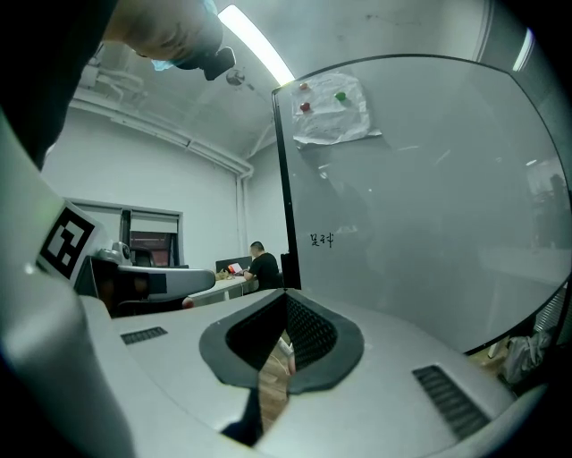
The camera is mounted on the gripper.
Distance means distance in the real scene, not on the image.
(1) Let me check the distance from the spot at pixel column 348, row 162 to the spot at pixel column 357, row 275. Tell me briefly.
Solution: Close to 0.233 metres.
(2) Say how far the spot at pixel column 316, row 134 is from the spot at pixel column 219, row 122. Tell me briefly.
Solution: 2.857 metres
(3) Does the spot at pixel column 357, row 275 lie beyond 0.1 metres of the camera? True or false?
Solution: true
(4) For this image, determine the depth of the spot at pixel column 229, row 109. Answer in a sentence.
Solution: It's about 1.864 metres away.
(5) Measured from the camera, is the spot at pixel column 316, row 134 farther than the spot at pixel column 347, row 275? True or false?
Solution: true
